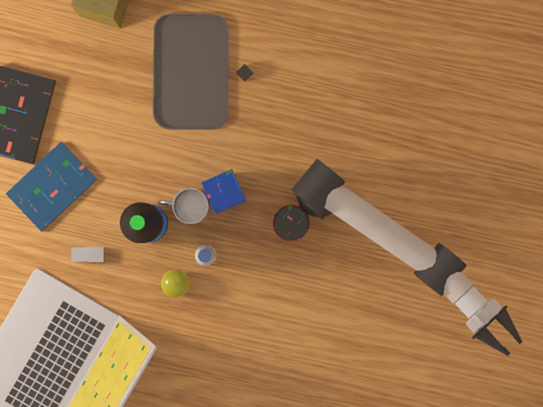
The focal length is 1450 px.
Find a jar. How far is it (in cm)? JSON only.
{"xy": [291, 223], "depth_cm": 316.1}
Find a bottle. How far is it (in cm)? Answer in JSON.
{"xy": [143, 222], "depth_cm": 299.5}
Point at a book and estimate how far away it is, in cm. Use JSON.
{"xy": [51, 186], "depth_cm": 329.2}
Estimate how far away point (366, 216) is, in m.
2.980
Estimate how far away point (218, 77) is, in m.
3.310
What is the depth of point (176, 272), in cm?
325.5
